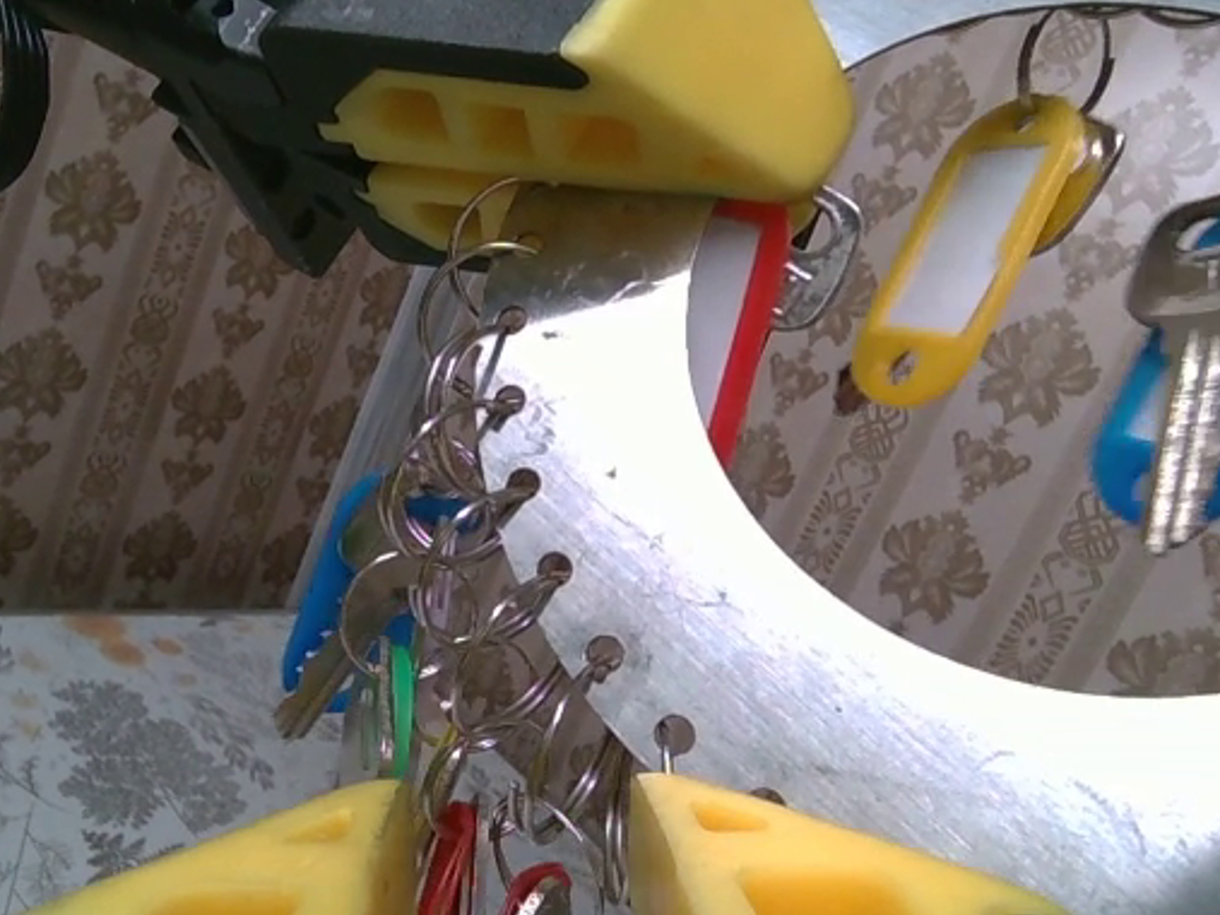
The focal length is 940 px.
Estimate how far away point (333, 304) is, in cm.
84.1
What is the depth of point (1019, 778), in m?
0.089
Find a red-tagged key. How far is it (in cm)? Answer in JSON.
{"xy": [453, 870], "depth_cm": 10.4}
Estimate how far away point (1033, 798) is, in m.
0.089
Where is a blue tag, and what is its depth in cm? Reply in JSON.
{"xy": [1127, 437], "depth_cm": 13.0}
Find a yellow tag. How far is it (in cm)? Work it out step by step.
Position in the image: (999, 184)
Opposite edges: (881, 402), (1048, 98)
Size in the image = sqrt((1048 - 881)^2 + (402 - 98)^2) = 347 px
True size: about 4.7 cm
Distance from the camera = focal length * true size / size in the image = 940 * 4.7 / 347 = 12.7 cm
